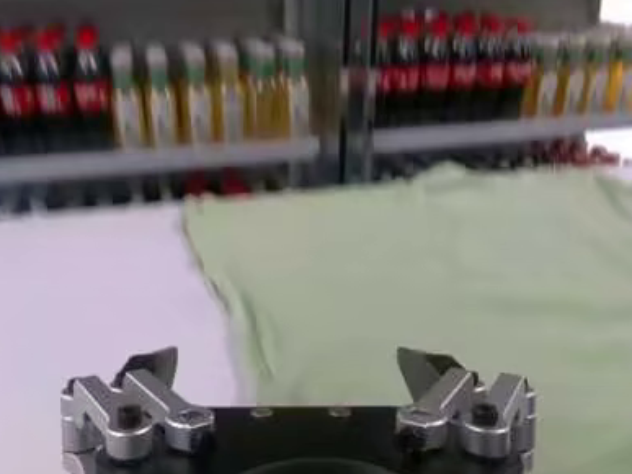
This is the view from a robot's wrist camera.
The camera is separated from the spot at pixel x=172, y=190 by 1275 mm.
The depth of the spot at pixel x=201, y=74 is 1084 mm.
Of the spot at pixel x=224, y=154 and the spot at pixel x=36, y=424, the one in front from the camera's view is the spot at pixel x=36, y=424.
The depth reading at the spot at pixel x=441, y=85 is 1256 mm.
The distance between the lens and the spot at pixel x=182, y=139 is 1113 mm.
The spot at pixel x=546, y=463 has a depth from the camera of 293 mm.
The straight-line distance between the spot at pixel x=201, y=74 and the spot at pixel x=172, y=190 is 314 mm.
